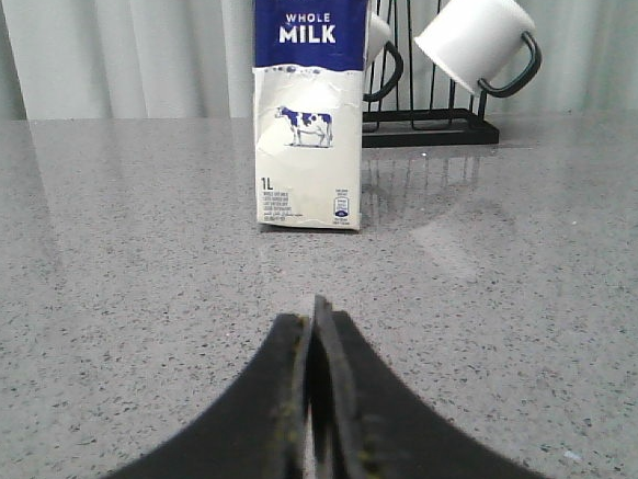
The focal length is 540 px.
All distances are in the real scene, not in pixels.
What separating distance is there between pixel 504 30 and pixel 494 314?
0.343m

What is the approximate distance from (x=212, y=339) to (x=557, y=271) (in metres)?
0.206

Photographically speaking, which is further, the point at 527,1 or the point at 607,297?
the point at 527,1

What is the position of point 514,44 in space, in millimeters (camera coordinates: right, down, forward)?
(192, -192, 530)

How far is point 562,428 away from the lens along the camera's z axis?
0.212 m

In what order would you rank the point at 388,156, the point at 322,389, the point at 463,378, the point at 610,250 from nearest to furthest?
1. the point at 322,389
2. the point at 463,378
3. the point at 610,250
4. the point at 388,156

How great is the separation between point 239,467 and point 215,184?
0.445 meters

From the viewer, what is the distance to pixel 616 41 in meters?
0.732

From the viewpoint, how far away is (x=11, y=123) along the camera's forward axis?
75.4 cm

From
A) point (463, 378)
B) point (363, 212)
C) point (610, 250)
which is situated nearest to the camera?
point (463, 378)

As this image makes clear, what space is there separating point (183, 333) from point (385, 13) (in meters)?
0.532

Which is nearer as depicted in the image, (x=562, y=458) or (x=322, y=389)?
(x=322, y=389)

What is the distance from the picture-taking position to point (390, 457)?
6.6cm

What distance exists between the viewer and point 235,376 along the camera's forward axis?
0.797 feet

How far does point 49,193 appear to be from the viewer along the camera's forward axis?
0.476 meters

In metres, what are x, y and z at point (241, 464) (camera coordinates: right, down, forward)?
(-0.009, 0.026, 0.063)

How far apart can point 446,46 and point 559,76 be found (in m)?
0.298

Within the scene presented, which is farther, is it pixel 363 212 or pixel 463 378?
pixel 363 212

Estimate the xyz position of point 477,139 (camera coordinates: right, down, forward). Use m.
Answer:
(0.175, -0.110, 0.596)

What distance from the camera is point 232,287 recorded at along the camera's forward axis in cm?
31.6

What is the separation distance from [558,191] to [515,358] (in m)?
0.248

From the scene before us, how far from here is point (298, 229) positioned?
1.282 feet

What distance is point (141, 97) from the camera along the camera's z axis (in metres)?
0.752
